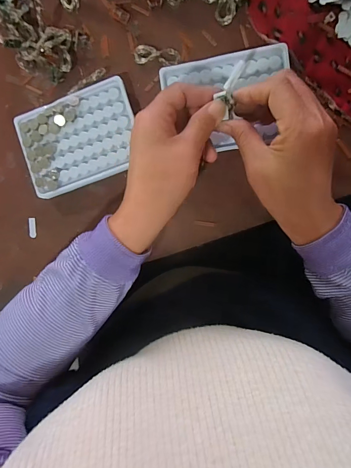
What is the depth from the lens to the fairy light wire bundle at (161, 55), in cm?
33.6
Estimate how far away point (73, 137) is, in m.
0.337
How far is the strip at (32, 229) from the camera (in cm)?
37.0
